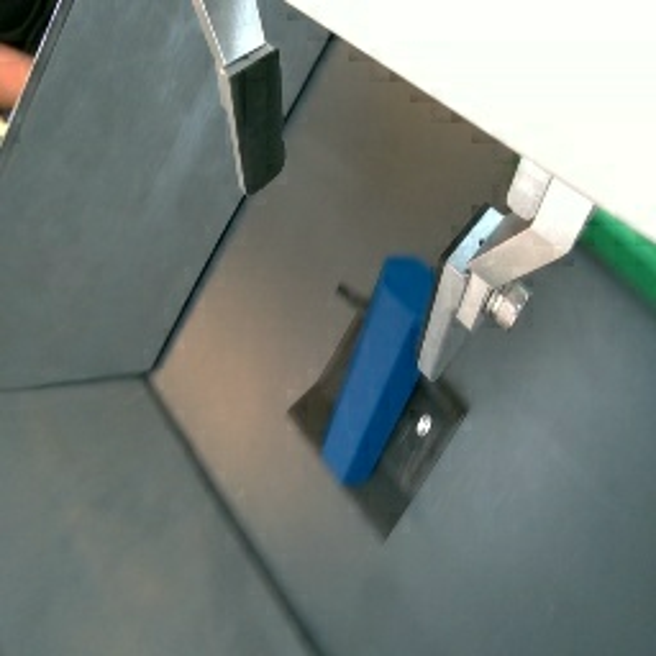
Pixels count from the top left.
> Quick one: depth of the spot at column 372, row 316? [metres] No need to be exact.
0.26
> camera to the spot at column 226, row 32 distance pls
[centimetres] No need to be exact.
13
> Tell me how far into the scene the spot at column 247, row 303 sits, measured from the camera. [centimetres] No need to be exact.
44
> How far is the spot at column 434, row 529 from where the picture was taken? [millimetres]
348
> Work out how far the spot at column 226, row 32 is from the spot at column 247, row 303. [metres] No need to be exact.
0.31
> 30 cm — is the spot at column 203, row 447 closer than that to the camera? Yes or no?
No.
